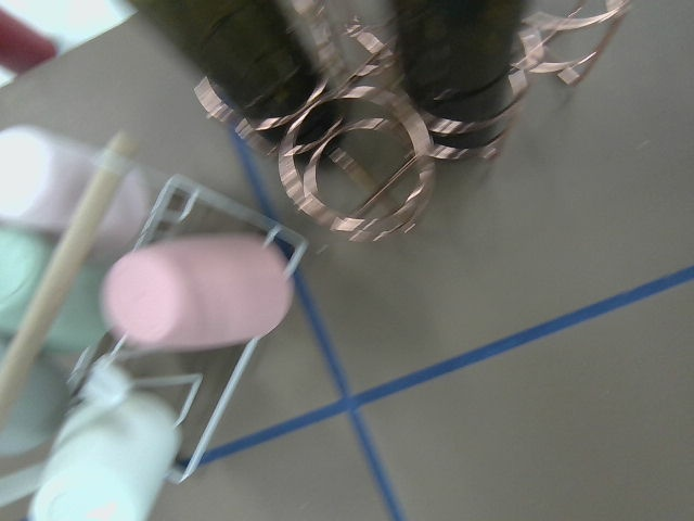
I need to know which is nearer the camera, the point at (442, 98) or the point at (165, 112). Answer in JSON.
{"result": "point at (442, 98)"}
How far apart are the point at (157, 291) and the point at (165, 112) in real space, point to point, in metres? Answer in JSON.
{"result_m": 0.254}
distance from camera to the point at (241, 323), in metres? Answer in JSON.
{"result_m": 0.312}
